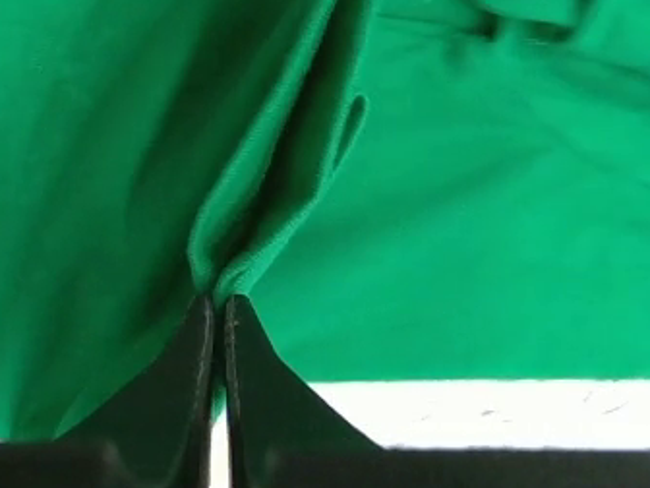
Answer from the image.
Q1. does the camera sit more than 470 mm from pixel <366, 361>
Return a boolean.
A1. False

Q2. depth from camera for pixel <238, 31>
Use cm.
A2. 17.8 cm.

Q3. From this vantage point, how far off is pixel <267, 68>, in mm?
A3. 174 mm.

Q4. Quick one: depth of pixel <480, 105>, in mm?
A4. 256 mm.

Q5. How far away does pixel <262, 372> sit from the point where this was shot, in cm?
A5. 10.3 cm.

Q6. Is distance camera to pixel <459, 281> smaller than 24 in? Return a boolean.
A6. True

